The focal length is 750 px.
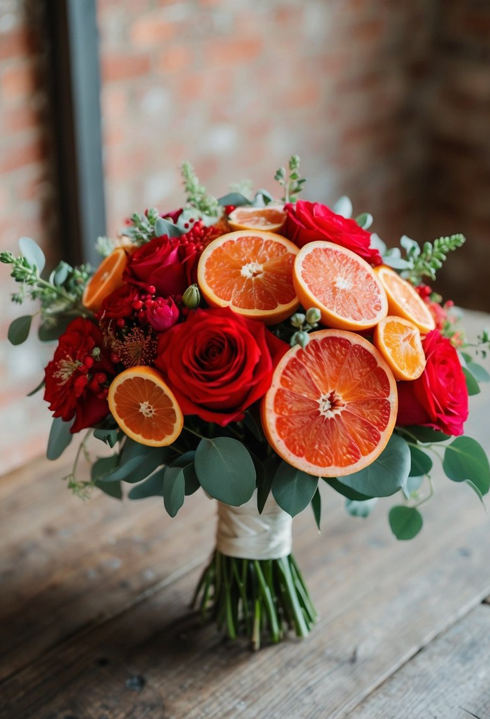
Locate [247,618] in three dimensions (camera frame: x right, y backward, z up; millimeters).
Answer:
(3, -869, -297)

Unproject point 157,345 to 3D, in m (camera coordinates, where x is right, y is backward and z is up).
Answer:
(-0.08, -0.69, 0.01)

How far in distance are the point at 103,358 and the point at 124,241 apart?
18 centimetres

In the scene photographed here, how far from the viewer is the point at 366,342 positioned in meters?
0.68

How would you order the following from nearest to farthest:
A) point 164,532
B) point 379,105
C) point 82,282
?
1. point 82,282
2. point 164,532
3. point 379,105

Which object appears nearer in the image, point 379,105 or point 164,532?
point 164,532

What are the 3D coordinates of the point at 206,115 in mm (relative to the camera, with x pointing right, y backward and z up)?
(-101, -1942, 631)

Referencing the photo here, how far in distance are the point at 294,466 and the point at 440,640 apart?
1.15ft

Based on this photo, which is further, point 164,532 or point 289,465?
point 164,532

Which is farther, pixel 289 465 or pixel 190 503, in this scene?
pixel 190 503

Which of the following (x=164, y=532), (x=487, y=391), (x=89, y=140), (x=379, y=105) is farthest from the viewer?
(x=379, y=105)

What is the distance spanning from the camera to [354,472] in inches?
27.2

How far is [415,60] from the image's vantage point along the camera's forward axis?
8.01 feet

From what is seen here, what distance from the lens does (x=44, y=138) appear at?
1.67 metres

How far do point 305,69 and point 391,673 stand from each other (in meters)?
1.73

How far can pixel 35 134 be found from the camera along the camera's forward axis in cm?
165

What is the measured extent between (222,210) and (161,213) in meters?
1.20

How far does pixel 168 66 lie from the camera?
1.80m

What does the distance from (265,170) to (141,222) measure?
1.47 m

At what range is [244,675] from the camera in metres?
0.83

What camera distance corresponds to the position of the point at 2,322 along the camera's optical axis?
5.73 ft

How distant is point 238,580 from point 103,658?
0.17 m

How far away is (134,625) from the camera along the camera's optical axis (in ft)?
2.93
